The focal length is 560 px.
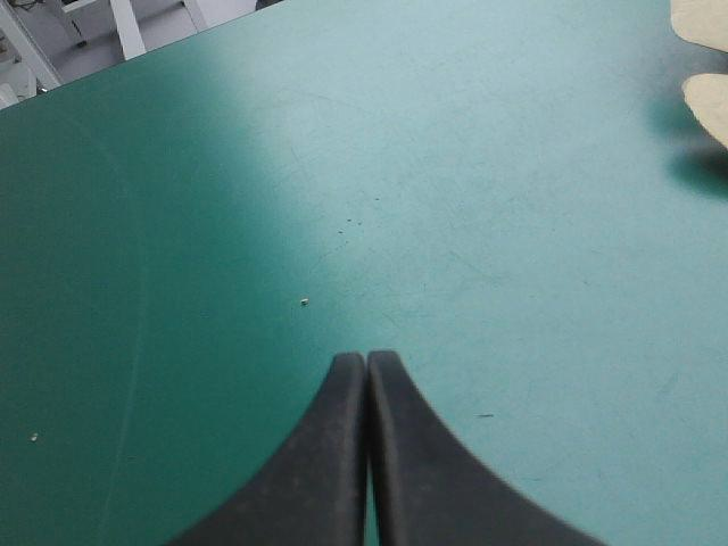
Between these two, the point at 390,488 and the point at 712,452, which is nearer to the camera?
the point at 390,488

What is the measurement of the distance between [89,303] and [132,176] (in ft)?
0.49

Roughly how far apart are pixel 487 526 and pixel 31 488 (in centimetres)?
37.5

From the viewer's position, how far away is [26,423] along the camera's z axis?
1.236 feet

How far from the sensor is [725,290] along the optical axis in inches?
13.62

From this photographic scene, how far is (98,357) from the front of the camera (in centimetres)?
40.1

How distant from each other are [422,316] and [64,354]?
0.850 feet

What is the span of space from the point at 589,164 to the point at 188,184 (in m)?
0.34

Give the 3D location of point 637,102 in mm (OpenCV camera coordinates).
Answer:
(232, -119, 474)

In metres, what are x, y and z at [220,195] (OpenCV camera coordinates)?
(-0.123, -0.044, 0.496)

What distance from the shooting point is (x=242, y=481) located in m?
0.32

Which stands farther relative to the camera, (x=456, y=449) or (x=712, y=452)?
(x=712, y=452)

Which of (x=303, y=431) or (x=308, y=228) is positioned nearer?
(x=303, y=431)

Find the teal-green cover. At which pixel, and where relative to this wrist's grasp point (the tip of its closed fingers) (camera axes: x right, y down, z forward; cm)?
[455, 228], offset (7.0, -4.4, 29.9)

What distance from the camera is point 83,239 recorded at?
1.609 ft

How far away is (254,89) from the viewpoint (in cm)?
60.2

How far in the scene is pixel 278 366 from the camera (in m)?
0.37

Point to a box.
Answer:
[711, 108]

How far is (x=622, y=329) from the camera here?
1.120ft
